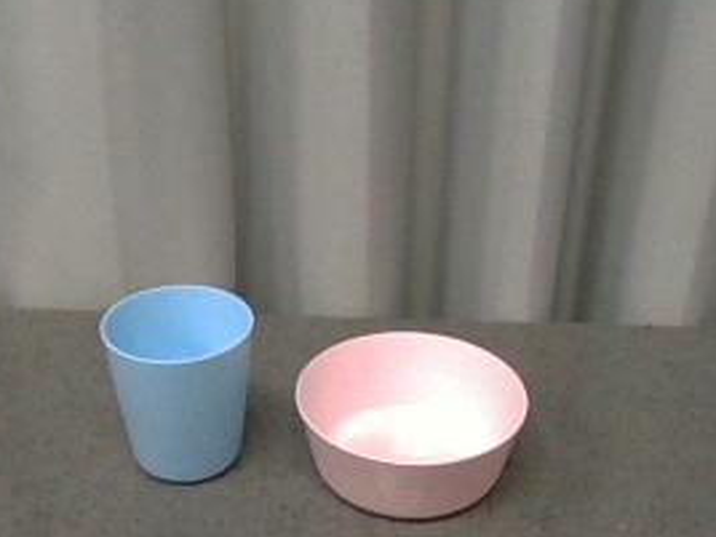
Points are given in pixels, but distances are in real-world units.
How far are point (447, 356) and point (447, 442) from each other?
0.162 ft

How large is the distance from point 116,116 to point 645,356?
362 mm

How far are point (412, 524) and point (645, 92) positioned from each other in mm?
318

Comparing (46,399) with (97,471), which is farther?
(46,399)

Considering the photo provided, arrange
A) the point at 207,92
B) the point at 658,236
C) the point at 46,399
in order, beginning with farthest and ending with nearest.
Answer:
the point at 658,236 → the point at 207,92 → the point at 46,399

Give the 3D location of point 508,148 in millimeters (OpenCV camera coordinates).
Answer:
(94, -75, 682)

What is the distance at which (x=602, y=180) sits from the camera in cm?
71.3

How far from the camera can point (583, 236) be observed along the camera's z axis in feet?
2.392

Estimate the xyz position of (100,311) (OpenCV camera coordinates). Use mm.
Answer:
(-174, 29, 711)

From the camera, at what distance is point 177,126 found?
2.162ft

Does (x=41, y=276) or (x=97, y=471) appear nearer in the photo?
(x=97, y=471)

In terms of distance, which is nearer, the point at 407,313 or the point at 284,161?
the point at 284,161

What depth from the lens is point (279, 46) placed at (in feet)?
2.162

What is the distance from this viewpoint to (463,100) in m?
0.689

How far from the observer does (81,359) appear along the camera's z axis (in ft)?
2.154

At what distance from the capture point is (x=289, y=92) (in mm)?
668

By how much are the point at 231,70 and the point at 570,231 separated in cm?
24.7

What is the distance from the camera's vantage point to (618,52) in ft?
2.218

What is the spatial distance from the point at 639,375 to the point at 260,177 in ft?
0.892

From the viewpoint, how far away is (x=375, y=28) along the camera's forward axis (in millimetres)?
632

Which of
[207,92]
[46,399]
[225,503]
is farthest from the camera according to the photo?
[207,92]

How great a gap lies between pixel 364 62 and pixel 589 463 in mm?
266

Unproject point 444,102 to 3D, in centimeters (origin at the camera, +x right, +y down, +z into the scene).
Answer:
(5.5, -10.5, 69.3)
